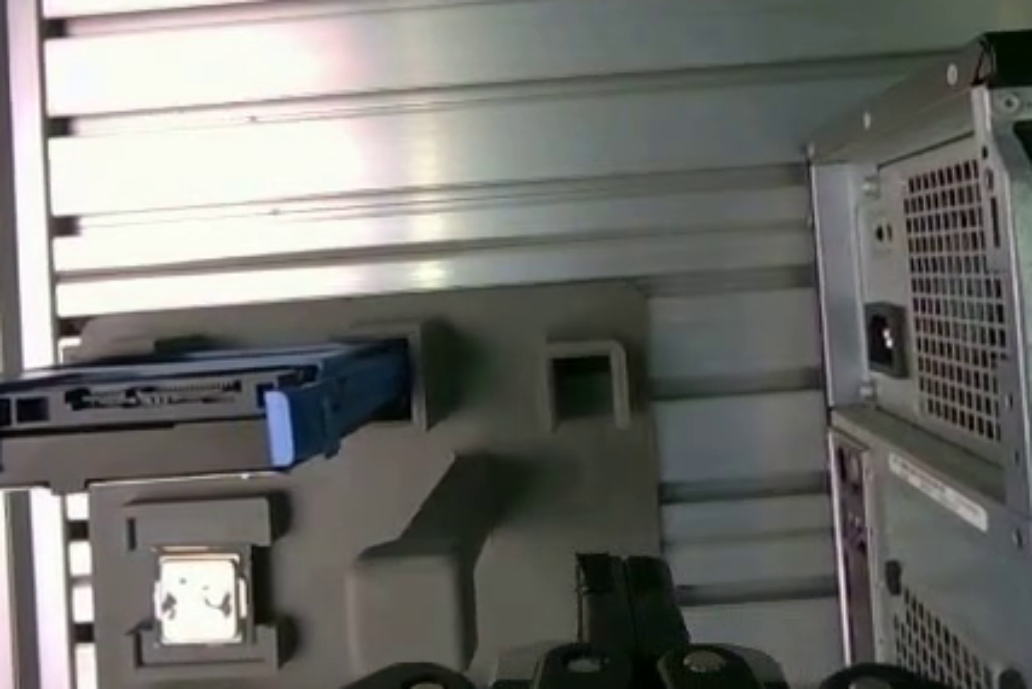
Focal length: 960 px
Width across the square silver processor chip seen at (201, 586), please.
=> 3.3 centimetres
